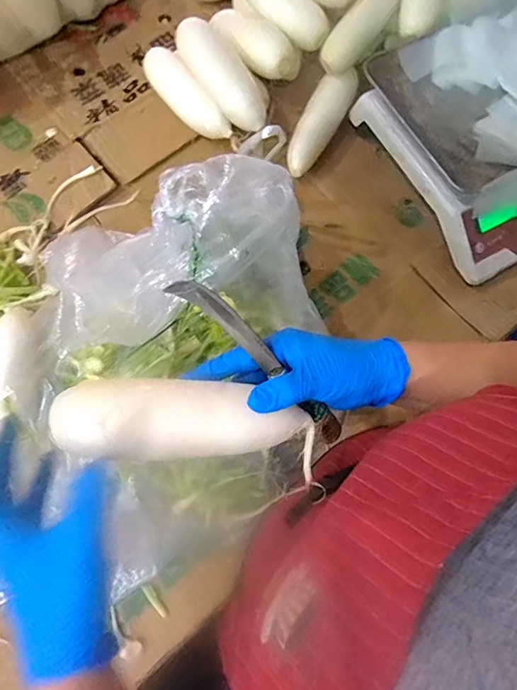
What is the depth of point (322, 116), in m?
0.622
